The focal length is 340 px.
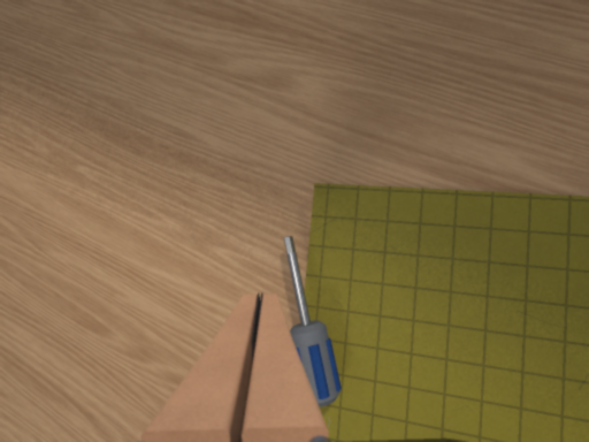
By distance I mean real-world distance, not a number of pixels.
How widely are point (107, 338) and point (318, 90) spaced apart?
227 millimetres

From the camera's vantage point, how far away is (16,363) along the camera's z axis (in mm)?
258

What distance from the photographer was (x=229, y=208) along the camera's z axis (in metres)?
0.228

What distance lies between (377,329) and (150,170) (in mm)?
190

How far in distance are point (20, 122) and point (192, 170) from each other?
169mm

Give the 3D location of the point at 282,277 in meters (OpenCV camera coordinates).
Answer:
(-0.008, 0.036, 0.215)

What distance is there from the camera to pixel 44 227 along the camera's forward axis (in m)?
0.264

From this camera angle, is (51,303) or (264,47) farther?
(51,303)

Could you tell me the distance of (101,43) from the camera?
268 millimetres

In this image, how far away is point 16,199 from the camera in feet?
0.897

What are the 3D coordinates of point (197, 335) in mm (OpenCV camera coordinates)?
(-65, 77, 225)

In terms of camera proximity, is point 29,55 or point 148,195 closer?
point 148,195

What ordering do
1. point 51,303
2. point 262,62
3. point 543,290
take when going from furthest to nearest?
point 51,303, point 262,62, point 543,290

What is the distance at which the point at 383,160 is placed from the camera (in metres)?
0.207

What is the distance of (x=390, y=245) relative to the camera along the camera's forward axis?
0.199m

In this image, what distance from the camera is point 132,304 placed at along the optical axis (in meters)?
0.239

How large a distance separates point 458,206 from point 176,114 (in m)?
0.200
